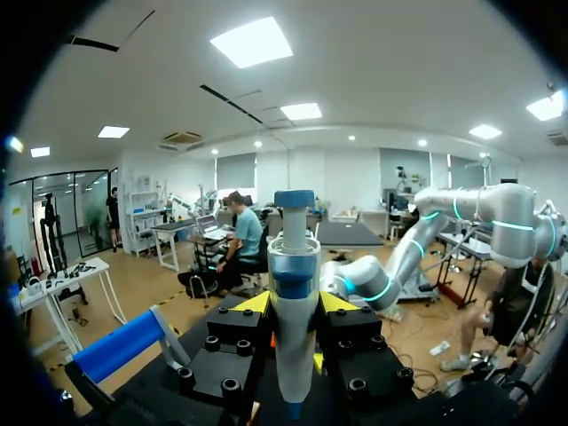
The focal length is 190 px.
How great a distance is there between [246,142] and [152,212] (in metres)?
2.990

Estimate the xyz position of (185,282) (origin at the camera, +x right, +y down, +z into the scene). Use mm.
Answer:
(-845, 476, 1252)

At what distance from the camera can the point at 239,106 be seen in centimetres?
241.8

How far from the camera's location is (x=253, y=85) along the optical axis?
6.137 ft

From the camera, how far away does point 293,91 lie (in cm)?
211.7

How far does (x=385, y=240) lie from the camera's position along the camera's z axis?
4537 millimetres

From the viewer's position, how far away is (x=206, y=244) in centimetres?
189.0

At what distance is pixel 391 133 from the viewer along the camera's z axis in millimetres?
3327

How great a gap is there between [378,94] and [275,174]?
3794 millimetres

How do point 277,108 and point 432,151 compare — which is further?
point 432,151

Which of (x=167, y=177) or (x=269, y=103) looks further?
(x=167, y=177)

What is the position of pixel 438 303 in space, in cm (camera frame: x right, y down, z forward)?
(176.2, 99.1, 161.0)

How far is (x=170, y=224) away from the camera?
3.016 metres

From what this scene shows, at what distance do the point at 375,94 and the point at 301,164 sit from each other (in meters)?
3.304

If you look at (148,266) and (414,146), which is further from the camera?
(414,146)

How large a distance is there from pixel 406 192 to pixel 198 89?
9.542 feet

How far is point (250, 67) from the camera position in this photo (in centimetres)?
146.0

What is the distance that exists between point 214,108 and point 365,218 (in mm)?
4454

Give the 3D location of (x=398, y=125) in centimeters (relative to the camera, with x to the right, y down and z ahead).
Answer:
(209.8, -192.8, 298.6)

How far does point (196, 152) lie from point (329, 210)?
4.086 meters

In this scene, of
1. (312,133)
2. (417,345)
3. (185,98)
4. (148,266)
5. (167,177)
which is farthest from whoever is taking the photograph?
(167,177)

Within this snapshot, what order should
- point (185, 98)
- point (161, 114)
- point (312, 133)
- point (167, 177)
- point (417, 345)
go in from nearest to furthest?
point (417, 345) → point (185, 98) → point (161, 114) → point (312, 133) → point (167, 177)

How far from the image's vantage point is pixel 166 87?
1.425m
